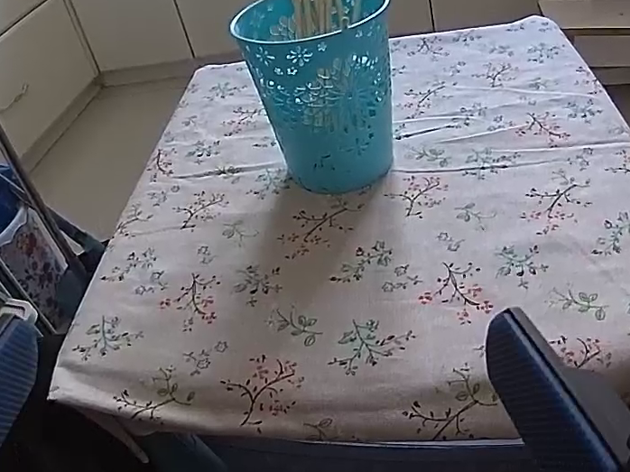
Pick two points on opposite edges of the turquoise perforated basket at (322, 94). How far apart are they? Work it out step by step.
Real span: about 10.8 cm
Edges: (260, 97), (390, 84)
Span in pixels = sqrt((390 - 260)^2 + (97 - 84)^2) = 131 px
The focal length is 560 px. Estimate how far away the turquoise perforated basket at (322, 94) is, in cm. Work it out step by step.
Depth = focal length * real span / span in pixels = 560 * 10.8 / 131 = 46.2 cm
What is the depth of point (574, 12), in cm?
101.2
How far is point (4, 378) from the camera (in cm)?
9.9
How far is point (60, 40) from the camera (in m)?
1.676
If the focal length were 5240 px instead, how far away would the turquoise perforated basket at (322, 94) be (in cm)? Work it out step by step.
Depth = focal length * real span / span in pixels = 5240 * 10.8 / 131 = 432.0 cm
